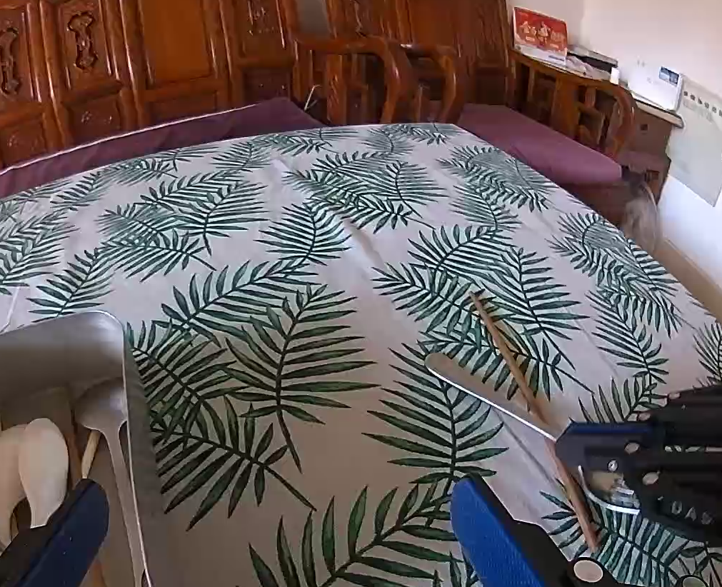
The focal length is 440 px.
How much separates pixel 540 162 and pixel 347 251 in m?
0.765

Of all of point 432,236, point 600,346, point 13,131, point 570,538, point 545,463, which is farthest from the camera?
point 13,131

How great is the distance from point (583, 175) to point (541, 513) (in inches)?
40.04

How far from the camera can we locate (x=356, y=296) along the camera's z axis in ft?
1.041

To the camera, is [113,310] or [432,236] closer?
[113,310]

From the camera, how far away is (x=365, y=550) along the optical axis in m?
0.176

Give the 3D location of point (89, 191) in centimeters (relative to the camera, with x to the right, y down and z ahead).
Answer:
(-31.7, -13.5, 44.8)

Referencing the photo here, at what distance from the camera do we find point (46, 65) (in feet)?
2.716

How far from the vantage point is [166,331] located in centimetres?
27.4

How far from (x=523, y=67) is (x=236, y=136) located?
1082 mm

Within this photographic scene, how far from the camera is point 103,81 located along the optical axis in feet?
3.024

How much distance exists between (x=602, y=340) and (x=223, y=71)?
1131mm

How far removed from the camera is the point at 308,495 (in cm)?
19.5

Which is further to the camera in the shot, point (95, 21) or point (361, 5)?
point (361, 5)

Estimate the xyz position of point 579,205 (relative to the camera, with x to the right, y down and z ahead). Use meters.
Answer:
(0.290, -0.123, 0.522)

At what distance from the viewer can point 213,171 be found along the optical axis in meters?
0.486

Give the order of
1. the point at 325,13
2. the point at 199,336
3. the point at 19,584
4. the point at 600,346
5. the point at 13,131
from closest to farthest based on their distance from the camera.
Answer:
the point at 19,584 < the point at 199,336 < the point at 600,346 < the point at 13,131 < the point at 325,13

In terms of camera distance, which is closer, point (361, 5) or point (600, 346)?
point (600, 346)

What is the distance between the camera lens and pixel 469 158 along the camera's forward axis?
1.954 feet

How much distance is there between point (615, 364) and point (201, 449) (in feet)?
0.973

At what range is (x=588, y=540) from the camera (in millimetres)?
184

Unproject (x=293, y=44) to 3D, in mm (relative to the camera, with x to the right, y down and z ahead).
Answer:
(-156, -719, 1106)

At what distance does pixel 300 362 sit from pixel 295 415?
40 mm
